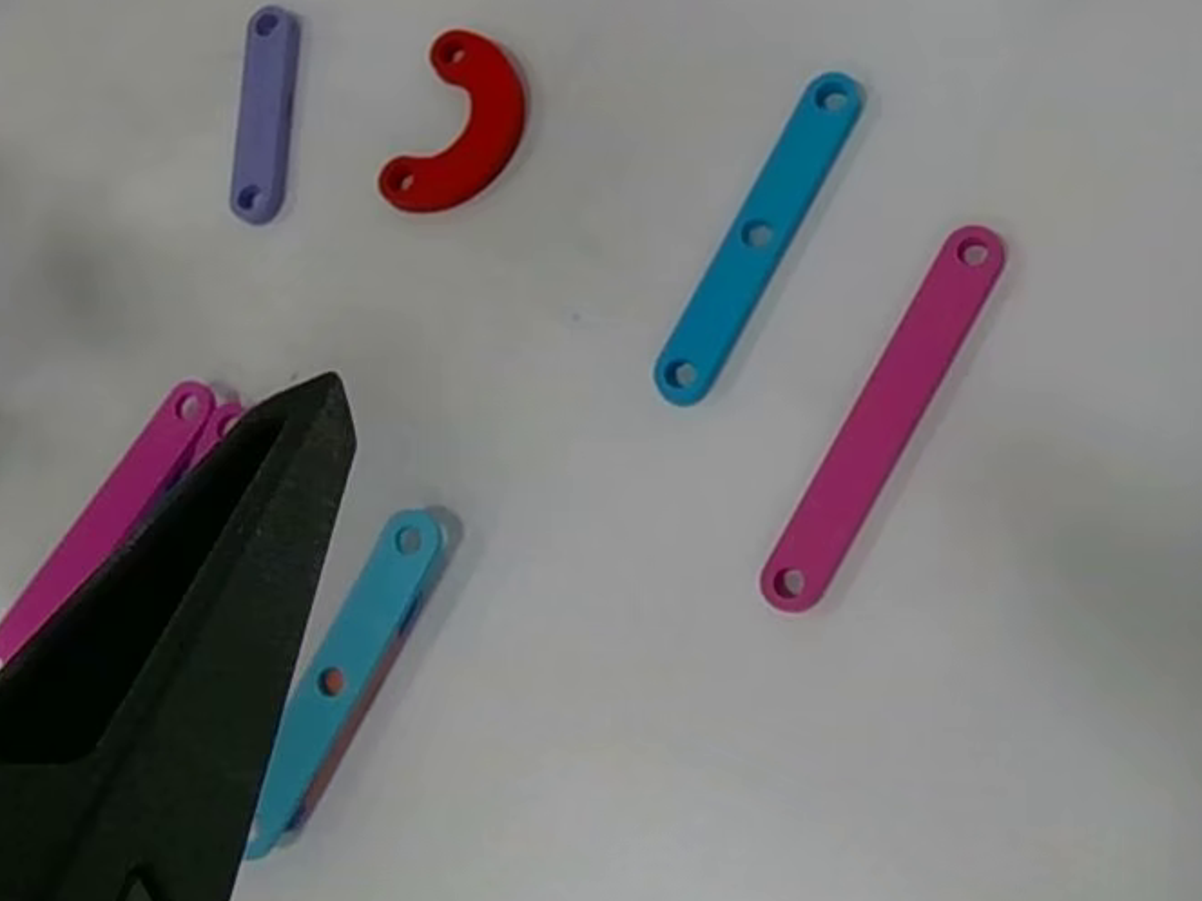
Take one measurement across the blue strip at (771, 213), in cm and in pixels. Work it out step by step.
True span ~ 12.0 cm
Opposite edges: (670, 401), (846, 76)
Span in pixels = sqrt((846 - 670)**2 + (401 - 76)**2) = 370 px
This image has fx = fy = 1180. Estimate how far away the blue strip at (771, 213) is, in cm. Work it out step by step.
Distance = focal length * true span / span in pixels = 1180 * 12.0 / 370 = 38.3 cm
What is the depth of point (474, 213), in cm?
41.2
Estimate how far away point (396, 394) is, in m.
0.40
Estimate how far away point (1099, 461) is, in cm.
33.7
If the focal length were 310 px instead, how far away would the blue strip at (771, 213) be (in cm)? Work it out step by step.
Distance = focal length * true span / span in pixels = 310 * 12.0 / 370 = 10.1 cm
